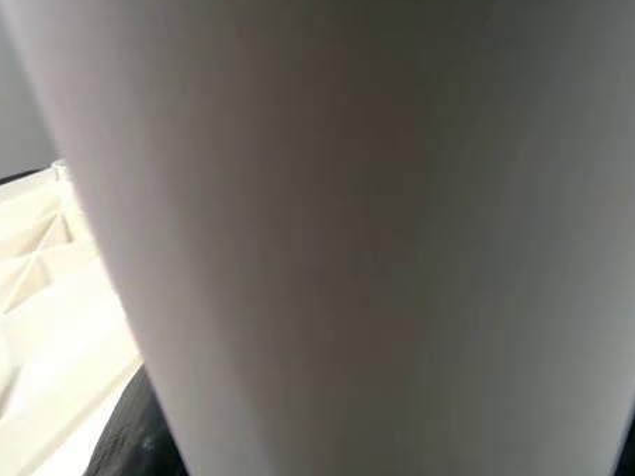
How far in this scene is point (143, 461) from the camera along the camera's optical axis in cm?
6.3

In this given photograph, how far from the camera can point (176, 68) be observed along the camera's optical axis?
3.9cm

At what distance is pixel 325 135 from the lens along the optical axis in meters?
0.040

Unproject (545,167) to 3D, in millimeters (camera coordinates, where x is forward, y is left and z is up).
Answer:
(42, -17, 5)

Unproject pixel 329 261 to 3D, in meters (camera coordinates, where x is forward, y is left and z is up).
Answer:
(0.045, -0.001, -0.002)

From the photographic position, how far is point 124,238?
0.050 metres

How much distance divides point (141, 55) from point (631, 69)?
0.113 ft

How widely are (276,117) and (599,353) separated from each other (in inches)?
1.48

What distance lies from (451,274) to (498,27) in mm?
19

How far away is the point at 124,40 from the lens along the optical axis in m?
0.039

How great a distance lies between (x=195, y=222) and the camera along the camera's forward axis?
0.045m

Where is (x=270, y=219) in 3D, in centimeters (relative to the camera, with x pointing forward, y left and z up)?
(4.3, 0.4, 0.1)

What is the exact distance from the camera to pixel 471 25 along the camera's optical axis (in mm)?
37

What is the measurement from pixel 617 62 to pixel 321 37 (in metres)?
0.021

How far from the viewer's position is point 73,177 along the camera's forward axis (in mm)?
52

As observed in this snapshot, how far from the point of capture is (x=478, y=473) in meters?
0.057

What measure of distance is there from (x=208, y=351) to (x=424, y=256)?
2.2cm
